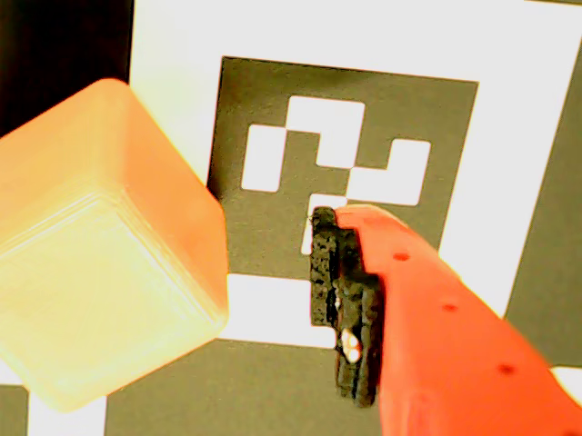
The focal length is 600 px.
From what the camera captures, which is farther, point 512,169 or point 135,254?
point 512,169

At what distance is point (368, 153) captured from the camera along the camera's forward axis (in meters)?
0.089

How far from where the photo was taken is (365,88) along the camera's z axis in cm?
8.5

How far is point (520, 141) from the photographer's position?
8.9 centimetres

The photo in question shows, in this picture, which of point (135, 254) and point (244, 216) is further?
point (244, 216)

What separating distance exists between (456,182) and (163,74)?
0.152 feet

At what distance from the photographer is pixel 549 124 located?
0.089m

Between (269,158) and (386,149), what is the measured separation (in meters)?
0.017

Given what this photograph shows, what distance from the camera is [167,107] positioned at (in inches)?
3.31

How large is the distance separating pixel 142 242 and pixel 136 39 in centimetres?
3.2

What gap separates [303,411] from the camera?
0.107 m

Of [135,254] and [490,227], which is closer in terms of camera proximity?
[135,254]

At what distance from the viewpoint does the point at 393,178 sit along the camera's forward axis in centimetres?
9.1

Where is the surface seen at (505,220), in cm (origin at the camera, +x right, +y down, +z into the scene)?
(3.1, 0.1, 9.4)

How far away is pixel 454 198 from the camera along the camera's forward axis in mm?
92

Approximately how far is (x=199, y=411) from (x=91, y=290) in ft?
0.163

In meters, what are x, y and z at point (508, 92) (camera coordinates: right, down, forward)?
(0.029, -0.018, 0.086)

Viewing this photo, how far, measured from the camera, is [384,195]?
9.2cm

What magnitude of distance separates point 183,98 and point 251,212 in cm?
2.0

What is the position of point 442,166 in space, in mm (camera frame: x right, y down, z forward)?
(20, -7, 90)

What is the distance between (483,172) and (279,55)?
36mm
